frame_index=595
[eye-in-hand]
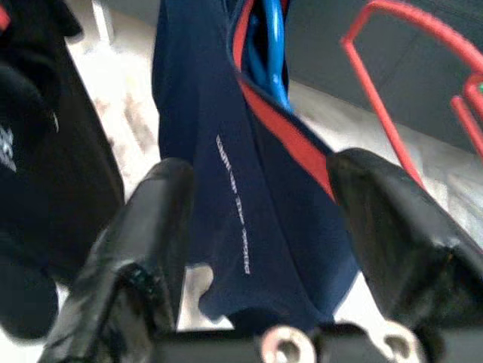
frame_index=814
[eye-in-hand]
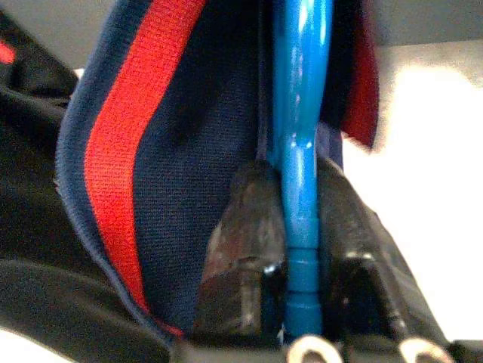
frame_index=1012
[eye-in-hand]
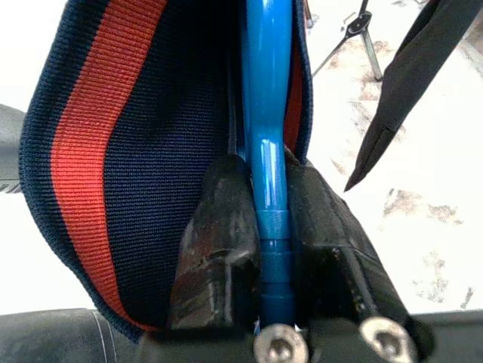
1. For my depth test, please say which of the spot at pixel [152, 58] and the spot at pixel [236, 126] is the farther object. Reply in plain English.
The spot at pixel [236, 126] is farther.
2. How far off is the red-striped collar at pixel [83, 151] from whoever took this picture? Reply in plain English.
Close to 8.1 cm.
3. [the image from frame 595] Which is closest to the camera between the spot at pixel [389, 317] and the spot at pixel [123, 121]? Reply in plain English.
Going with the spot at pixel [389, 317].
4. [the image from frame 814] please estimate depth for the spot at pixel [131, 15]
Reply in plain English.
7.4 cm, roughly.
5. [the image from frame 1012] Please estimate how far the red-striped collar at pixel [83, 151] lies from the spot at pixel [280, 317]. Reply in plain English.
6.3 cm or so.
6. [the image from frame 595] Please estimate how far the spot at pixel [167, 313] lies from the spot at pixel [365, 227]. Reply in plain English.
Just about 5.1 cm.
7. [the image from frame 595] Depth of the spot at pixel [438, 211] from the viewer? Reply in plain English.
I'd estimate 6.4 cm.
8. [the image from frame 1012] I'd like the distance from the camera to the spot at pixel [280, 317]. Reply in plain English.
Estimated at 6.5 cm.
